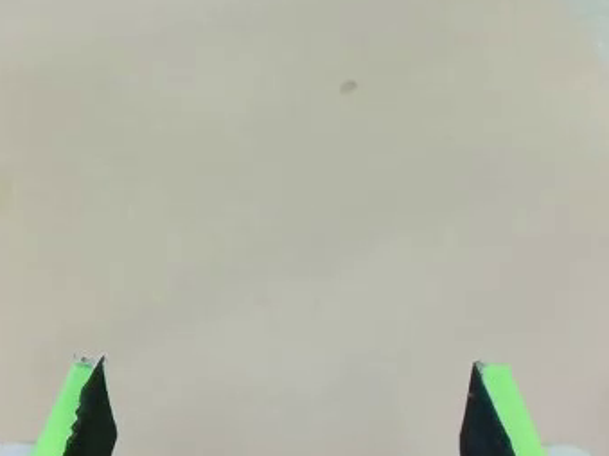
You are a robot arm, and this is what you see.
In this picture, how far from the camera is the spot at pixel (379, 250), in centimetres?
50.1 centimetres.
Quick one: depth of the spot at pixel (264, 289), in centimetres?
49.0 centimetres.
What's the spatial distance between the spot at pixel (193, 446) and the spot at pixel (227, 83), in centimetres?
30.6 centimetres.
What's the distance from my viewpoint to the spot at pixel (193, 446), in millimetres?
446 millimetres.
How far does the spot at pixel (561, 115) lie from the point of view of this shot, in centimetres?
54.4 centimetres.
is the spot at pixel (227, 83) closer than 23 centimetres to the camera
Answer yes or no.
No.
